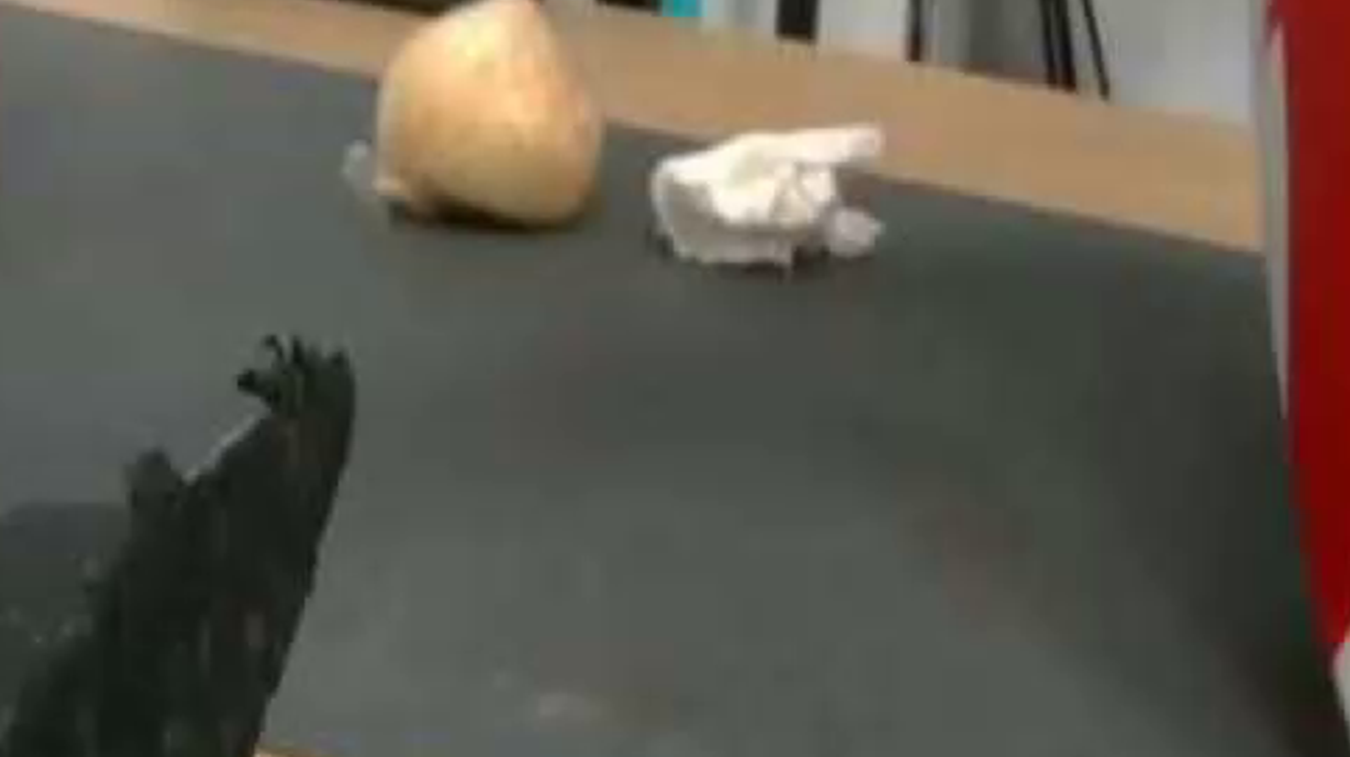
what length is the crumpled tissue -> approx. 6.9 cm
